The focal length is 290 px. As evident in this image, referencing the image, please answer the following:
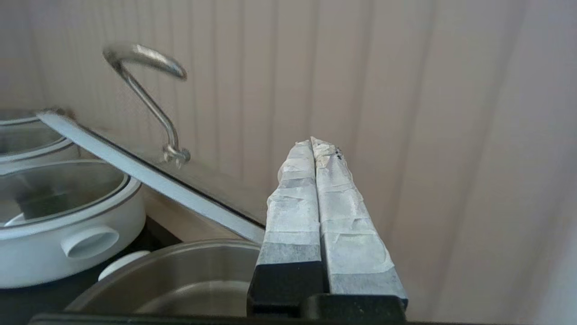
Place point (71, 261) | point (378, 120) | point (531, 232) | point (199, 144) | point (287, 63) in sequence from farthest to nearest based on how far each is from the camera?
point (199, 144), point (71, 261), point (287, 63), point (378, 120), point (531, 232)

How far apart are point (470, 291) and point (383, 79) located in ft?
0.88

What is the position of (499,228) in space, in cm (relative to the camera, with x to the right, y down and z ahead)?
(21.8, 6.7, 29.8)

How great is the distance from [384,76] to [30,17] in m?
1.51

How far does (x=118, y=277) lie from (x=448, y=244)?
1.357ft

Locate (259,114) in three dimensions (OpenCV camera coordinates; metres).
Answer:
(-0.050, -0.082, 0.486)

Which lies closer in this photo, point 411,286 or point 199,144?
point 411,286

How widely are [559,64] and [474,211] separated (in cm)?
15.3

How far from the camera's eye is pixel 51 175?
2.206 feet

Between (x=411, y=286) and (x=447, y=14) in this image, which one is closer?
(x=447, y=14)

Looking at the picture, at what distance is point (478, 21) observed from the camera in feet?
0.88

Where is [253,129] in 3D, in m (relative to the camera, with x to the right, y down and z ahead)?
(-0.063, -0.059, 0.505)

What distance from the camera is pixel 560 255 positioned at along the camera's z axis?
0.27 metres

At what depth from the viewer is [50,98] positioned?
1311 mm

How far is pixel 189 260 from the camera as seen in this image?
0.43 meters

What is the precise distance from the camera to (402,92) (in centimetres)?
32.8

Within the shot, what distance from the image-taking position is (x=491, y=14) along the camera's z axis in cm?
26.2

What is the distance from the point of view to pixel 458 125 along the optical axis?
0.983 ft

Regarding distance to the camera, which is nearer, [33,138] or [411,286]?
[411,286]

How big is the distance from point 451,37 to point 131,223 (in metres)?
0.61

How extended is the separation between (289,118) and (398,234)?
0.744 feet

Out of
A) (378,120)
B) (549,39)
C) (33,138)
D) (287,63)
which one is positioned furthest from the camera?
(33,138)

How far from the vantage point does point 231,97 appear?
0.52 m
